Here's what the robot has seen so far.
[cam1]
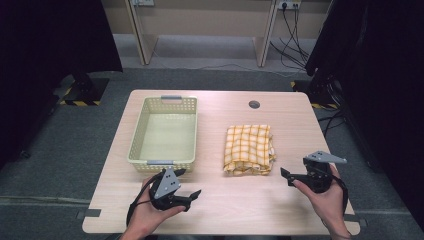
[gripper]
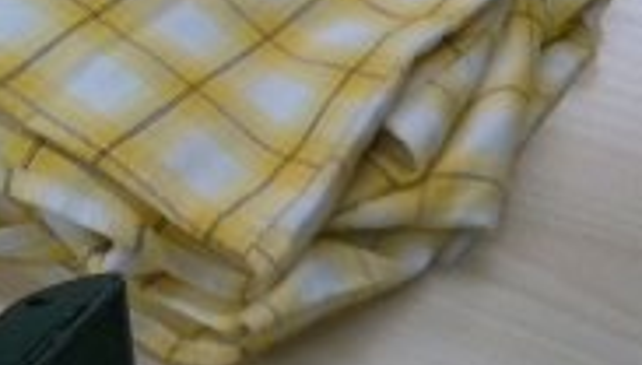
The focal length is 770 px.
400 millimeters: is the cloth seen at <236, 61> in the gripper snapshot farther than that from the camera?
Nope

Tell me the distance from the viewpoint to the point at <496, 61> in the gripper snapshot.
209 millimeters

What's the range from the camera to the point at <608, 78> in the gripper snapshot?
230 millimeters

